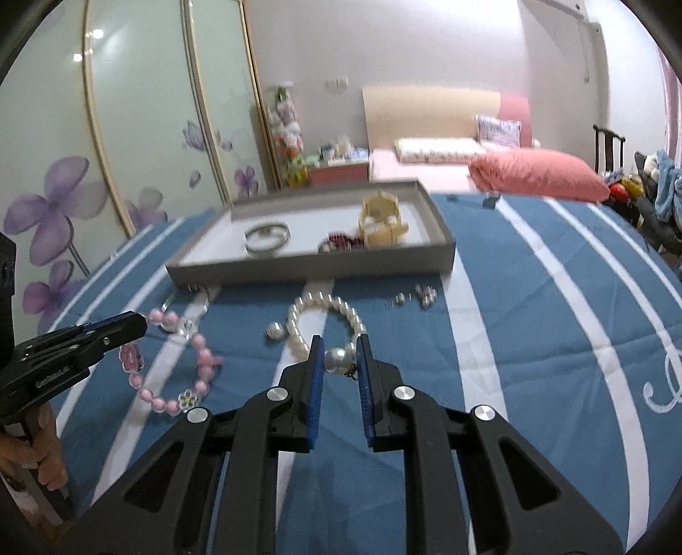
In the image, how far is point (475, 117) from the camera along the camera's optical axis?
5.420 ft

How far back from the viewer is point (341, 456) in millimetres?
126

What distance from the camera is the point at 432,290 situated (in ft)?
0.733

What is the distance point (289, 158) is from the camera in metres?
2.011

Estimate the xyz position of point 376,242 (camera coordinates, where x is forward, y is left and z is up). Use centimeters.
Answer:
(28.7, -3.9, 3.8)

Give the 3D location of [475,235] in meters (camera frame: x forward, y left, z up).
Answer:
(0.292, -0.166, 0.051)

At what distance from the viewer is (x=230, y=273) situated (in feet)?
0.865

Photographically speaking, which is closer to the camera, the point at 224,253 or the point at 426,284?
the point at 426,284

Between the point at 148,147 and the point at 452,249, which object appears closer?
the point at 452,249

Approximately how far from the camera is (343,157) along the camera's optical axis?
191.3 cm

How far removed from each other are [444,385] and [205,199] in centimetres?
157.3

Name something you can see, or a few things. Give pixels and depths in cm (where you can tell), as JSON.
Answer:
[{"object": "cream watch", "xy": [381, 222]}, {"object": "pearl bracelet", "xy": [324, 319]}, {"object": "blue-and-white striped cloth", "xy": [533, 341], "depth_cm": 16.1}, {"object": "grey tray", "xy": [324, 266], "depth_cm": 24.9}, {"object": "silver cuff", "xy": [268, 239]}, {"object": "small dangly earring", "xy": [420, 296], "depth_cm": 22.2}]

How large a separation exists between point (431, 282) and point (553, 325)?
124 millimetres

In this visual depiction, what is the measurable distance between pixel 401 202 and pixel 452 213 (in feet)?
0.272

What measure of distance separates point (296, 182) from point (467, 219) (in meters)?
1.970

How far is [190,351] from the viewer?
0.204 meters

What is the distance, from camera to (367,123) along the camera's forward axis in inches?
73.13

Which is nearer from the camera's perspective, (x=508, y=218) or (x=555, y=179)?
(x=508, y=218)
